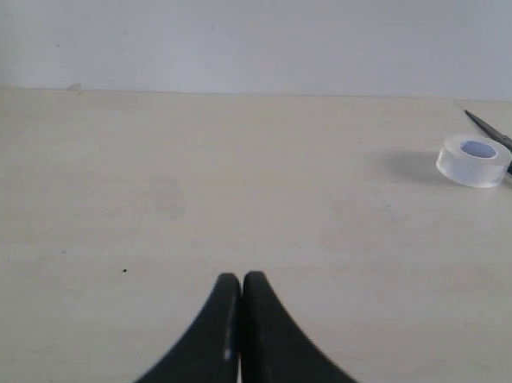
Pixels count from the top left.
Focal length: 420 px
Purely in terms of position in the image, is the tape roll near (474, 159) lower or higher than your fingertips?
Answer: higher
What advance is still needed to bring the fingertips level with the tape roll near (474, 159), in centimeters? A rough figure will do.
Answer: 35 cm
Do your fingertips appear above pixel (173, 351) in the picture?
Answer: yes
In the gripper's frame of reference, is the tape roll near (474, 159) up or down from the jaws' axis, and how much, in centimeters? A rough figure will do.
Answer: down 6 cm
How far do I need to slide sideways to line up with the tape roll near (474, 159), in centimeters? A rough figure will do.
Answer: right 26 cm
